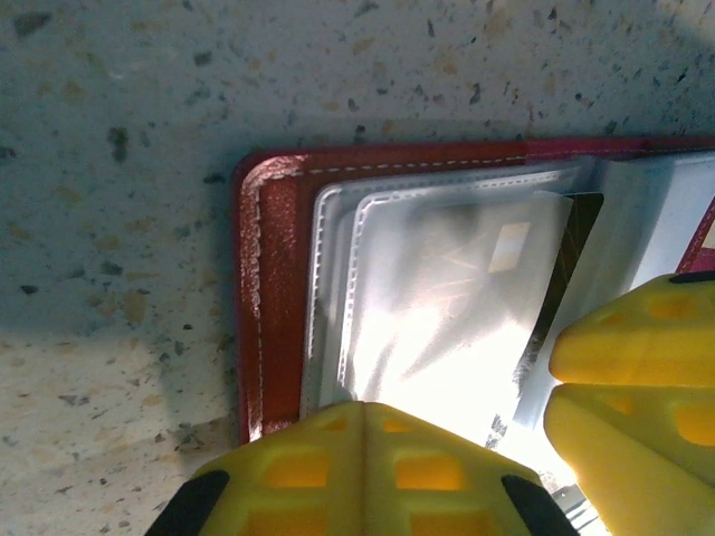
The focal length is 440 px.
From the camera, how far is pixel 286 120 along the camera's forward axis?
0.209 feet

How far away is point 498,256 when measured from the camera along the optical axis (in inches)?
3.53

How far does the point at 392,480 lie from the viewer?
62 mm

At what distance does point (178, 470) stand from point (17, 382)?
0.037 meters

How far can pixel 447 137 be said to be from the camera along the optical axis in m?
0.080

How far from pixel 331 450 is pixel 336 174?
0.143 ft

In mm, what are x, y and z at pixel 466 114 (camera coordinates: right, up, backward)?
(20, 28, -80)

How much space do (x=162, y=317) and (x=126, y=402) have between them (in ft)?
0.057

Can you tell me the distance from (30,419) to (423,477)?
0.063 m

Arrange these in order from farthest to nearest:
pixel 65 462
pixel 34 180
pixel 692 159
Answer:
pixel 692 159
pixel 65 462
pixel 34 180

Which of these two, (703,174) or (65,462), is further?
(703,174)

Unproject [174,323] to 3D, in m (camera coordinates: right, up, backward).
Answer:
(-0.030, -0.009, -0.071)

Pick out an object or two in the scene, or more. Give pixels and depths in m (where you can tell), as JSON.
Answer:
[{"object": "red leather-like folding card holder", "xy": [279, 223], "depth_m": 0.065}, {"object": "clear pockets", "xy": [447, 324]}]

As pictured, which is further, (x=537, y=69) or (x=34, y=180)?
(x=537, y=69)

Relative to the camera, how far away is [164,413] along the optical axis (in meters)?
0.079

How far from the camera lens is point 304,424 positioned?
0.078m

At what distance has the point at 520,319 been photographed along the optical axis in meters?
0.105

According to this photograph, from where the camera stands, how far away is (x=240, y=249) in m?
0.066
